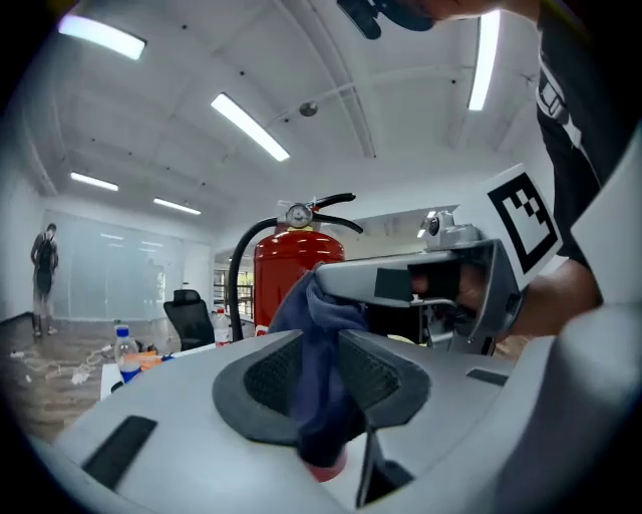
depth of the spot at (183, 249) About 3.57 m
i need the depth for the spot at (210, 335) About 1.29 m
Given the cloth at (318, 302) and the spot at (253, 129), return the one farther from the camera. The spot at (253, 129)
